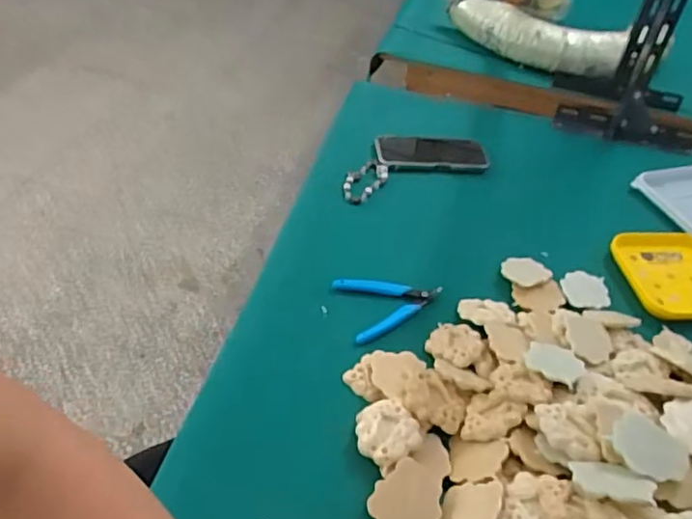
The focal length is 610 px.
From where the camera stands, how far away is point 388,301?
69.3 centimetres

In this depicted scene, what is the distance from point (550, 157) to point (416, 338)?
0.45 metres

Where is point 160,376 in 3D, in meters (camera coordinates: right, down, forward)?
(-0.445, 0.283, 1.475)

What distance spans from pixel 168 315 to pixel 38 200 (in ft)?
2.12

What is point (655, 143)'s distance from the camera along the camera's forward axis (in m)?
1.00

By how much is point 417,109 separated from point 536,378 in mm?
558

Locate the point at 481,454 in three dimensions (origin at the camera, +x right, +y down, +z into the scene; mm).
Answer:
(119, 172, 529)

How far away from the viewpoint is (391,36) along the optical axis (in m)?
1.32

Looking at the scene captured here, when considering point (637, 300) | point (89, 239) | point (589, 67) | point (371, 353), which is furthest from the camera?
point (89, 239)

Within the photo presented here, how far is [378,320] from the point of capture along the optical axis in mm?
665

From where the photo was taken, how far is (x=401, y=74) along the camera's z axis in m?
1.23

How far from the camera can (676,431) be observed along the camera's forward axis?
0.50 m

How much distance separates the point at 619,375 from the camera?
0.60 m

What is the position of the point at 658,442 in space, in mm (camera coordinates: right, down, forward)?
(257, 150, 492)

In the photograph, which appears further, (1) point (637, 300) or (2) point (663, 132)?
(2) point (663, 132)

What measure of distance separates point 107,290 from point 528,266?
1258 mm

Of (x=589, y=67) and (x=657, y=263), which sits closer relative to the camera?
(x=657, y=263)

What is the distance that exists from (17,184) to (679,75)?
1.82 meters

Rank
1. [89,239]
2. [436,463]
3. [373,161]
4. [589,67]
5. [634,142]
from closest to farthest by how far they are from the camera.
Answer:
1. [436,463]
2. [373,161]
3. [634,142]
4. [589,67]
5. [89,239]

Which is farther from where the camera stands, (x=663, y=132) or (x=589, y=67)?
(x=589, y=67)

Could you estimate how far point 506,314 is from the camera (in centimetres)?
66.9

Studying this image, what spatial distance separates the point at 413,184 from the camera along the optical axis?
2.882 feet

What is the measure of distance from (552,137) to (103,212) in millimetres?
1408
